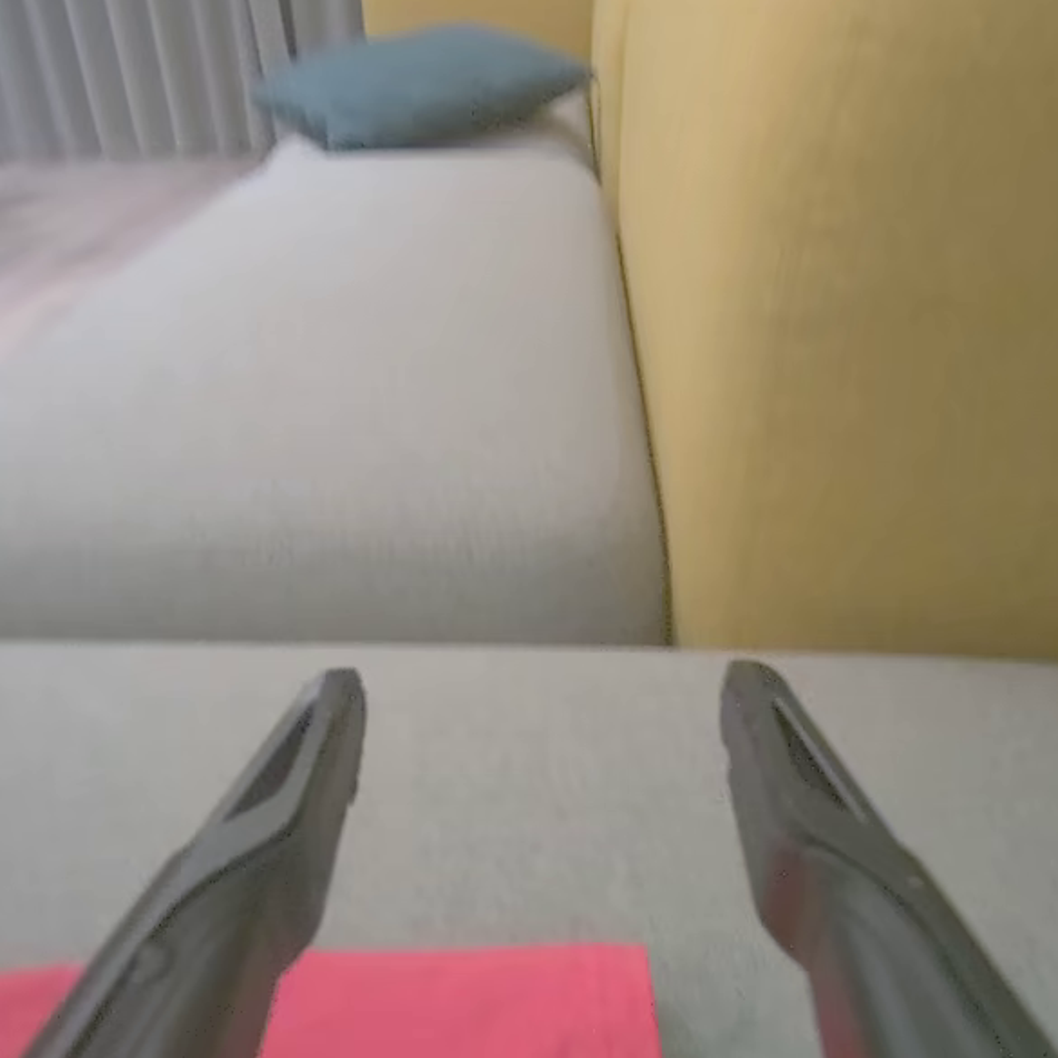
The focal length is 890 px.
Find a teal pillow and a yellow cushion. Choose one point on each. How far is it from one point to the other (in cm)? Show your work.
Teal pillow: at (395, 93), depth ≈ 140.8 cm
Yellow cushion: at (1046, 147), depth ≈ 33.8 cm
Gap across the image ≈ 78.0 cm
Depth gap = 140.8 - 33.8 = 107.0 cm
Straight-line distance = sqrt(gap across the image^2 + depth gap^2) = sqrt(78.0^2 + 107.0^2) = 132.4 cm
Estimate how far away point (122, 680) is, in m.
0.386
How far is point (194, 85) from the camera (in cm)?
319.3
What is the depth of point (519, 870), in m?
0.287
